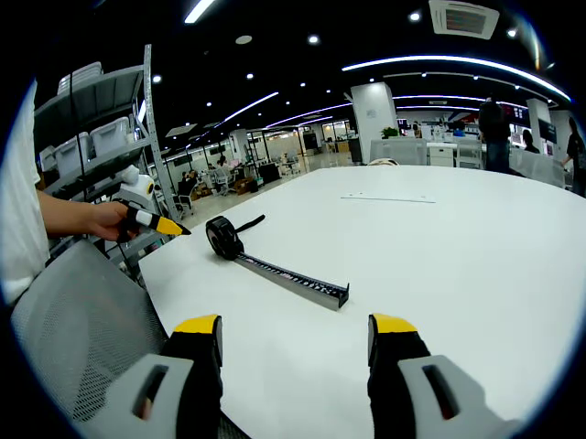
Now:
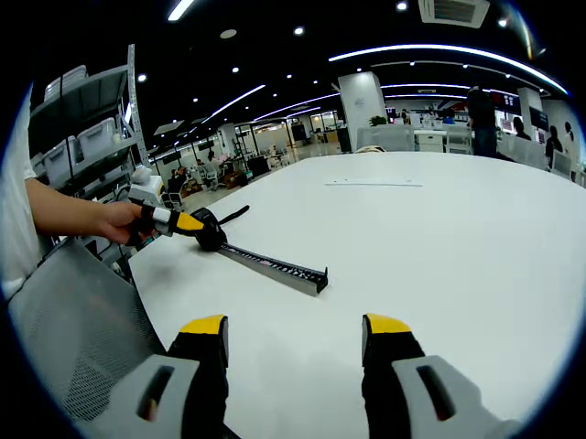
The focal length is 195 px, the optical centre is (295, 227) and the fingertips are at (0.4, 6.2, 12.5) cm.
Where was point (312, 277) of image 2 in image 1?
[334, 293]
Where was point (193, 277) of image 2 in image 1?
[208, 285]
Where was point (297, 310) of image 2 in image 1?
[318, 324]
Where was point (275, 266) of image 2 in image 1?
[295, 280]
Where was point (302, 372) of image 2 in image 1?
[310, 380]
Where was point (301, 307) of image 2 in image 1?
[322, 321]
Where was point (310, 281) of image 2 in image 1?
[332, 296]
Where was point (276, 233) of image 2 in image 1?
[294, 245]
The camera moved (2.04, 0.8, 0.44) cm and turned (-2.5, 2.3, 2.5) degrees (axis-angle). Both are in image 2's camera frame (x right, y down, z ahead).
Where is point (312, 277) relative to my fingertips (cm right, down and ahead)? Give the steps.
Same point in image 1: (334, 293)
Lens distortion: too large to triangulate
Depth by eye ≈ 22.7 cm
Right of the camera ≈ 2.0 cm
Down from the camera ≈ 6.1 cm
From the fingertips = (right, down, depth) - fingertips = (2.0, 6.1, 22.7) - (0.4, 6.2, 12.5) = (1.6, -0.1, 10.2) cm
Would the fingertips close on that exact spot? no
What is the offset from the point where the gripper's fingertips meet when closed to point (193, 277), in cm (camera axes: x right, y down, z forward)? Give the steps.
Same point in image 1: (208, 285)
Lens distortion: too large to triangulate
Depth by eye ≈ 30.5 cm
Right of the camera ≈ -18.2 cm
Down from the camera ≈ 9.0 cm
From the fingertips = (right, down, depth) - fingertips = (-18.2, 9.0, 30.5) - (0.4, 6.2, 12.5) = (-18.6, 2.8, 18.0) cm
Would the fingertips close on that exact spot? no
